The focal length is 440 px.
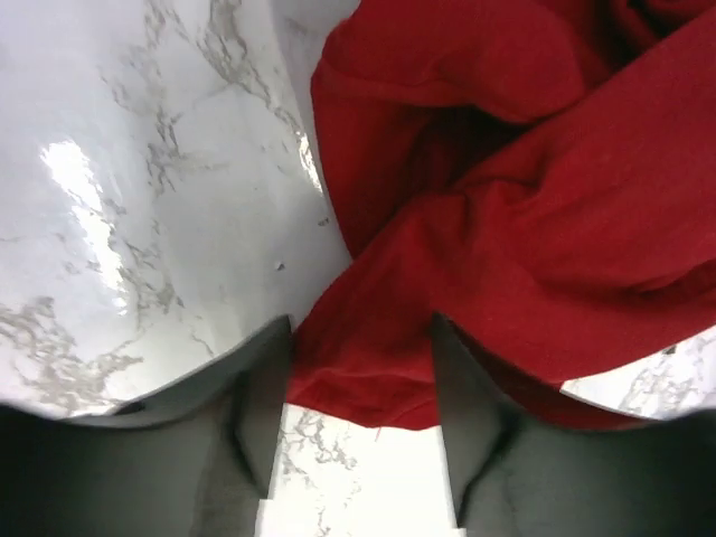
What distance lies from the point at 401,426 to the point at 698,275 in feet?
0.483

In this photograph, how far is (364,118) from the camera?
13.5 centimetres

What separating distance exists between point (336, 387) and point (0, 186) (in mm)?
126

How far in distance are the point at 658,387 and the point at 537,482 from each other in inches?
12.16

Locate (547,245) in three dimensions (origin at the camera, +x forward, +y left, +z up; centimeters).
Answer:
(14.1, -5.9, 0.8)

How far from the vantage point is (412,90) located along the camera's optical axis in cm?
11.9

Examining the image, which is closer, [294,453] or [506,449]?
[506,449]

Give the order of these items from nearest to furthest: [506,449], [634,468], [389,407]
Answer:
[634,468] < [506,449] < [389,407]

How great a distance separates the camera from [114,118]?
12.3 centimetres

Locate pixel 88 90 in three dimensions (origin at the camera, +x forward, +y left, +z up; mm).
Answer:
(118, 75, 49)

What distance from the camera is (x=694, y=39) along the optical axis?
0.118 metres

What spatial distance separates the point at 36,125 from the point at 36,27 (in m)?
0.024

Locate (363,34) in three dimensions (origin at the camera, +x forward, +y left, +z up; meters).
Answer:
(0.108, 0.000, 0.059)

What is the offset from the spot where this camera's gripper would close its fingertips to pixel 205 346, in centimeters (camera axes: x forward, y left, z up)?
(1.3, 5.7, -1.0)

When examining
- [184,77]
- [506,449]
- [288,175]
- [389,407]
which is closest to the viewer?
[506,449]

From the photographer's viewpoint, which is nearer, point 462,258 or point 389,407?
point 462,258

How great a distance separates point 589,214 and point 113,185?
5.80 inches

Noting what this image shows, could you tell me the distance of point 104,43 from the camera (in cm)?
11.5

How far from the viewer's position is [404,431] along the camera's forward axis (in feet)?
0.730

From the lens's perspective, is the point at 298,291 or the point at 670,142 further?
the point at 298,291

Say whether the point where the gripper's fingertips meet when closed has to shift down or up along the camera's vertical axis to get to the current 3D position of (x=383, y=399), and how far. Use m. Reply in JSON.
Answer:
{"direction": "down", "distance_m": 0.036}

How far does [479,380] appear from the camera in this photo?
0.088m

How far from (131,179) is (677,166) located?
16.6cm

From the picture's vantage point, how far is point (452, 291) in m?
0.144

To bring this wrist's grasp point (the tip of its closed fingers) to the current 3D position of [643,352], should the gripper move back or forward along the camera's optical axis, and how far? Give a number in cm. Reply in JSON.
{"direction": "forward", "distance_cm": 3.6}

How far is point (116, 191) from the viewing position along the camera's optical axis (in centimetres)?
13.1

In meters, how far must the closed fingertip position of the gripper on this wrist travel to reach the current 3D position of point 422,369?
0.027
